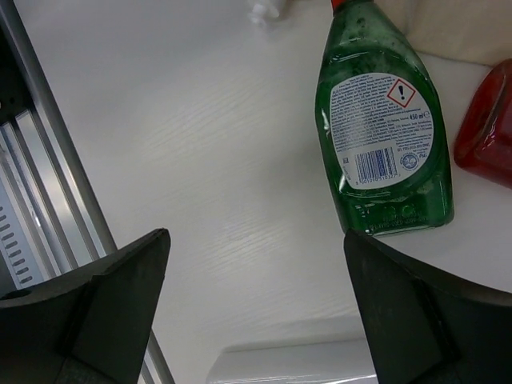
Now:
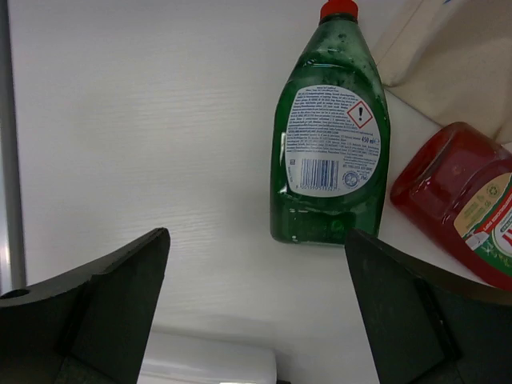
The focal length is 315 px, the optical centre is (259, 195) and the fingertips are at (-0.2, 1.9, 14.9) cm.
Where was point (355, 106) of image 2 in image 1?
[394, 86]
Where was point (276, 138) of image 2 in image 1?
[323, 140]
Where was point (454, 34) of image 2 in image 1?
out of view
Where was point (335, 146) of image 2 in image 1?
[384, 133]
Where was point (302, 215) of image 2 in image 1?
[370, 209]
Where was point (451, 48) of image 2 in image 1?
out of view
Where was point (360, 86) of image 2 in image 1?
[394, 65]
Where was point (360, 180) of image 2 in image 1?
[419, 159]
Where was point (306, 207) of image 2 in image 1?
[371, 201]
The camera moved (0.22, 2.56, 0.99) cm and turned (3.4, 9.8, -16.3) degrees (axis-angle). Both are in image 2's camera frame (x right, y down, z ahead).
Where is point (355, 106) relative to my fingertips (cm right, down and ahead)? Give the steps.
In image 1: (394, 86)
Lens distortion: small
Corrected for the turn = (394, 86) rotated by (-3.4, -9.8, 16.3) degrees = (353, 144)
Shift in y = 144 - 106 = 38 px
Pixels from centre = 144 - 195 = -51 px
Depth = (focal length × move down - pixels from centre × move ahead) / shift = (315 × 2.56 - (-51) × 0.99) / 38 = (806.4 - (-50.49)) / 38 = 856.89 / 38 = 22.5 cm
Right of the camera = (x - centre x) × depth / focal length = (355 - 259) × 22.5 / 315 = 6.9 cm
Down from the camera = (y - centre y) × depth / focal length = (106 - 195) × 22.5 / 315 = -6.4 cm
Offset = (right, down, depth) - fingertips = (6.9, -6.4, 22.5) - (-0.2, 1.9, 14.9) = (7.1, -8.3, 7.6) cm
Between the fingers? no
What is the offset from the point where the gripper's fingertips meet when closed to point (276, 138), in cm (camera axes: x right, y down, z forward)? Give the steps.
In image 1: (323, 140)
Lens distortion: small
Corrected for the turn = (323, 140) rotated by (-3.4, -9.8, 16.3) degrees = (278, 172)
Shift in y = 172 - 138 = 34 px
Pixels from centre = 172 - 195 = -23 px
Depth = (focal length × move down - pixels from centre × move ahead) / shift = (315 × 2.56 - (-23) × 0.99) / 34 = (806.4 - (-22.77)) / 34 = 829.17 / 34 = 24.4 cm
Right of the camera = (x - centre x) × depth / focal length = (276 - 259) × 24.4 / 315 = 1.3 cm
Down from the camera = (y - centre y) × depth / focal length = (138 - 195) × 24.4 / 315 = -4.4 cm
Offset = (right, down, depth) - fingertips = (1.3, -4.4, 24.4) - (-0.2, 1.9, 14.9) = (1.5, -6.3, 9.5) cm
Between the fingers? no
